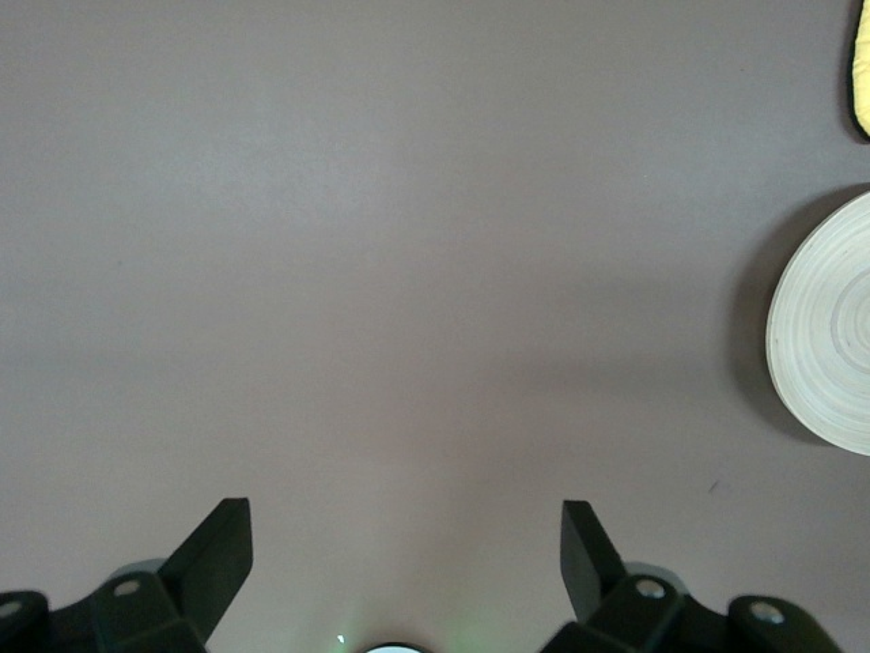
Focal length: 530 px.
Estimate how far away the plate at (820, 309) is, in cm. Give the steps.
Real size ≈ 23.6 cm
Edge pixels: (818, 226), (818, 436)
Apparent size = 436 − 226 = 210 px
Depth = focal length × real size / apparent size = 530 × 23.6 / 210 = 59.6 cm
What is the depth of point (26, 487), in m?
0.669
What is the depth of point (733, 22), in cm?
53.3
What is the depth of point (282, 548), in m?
0.675
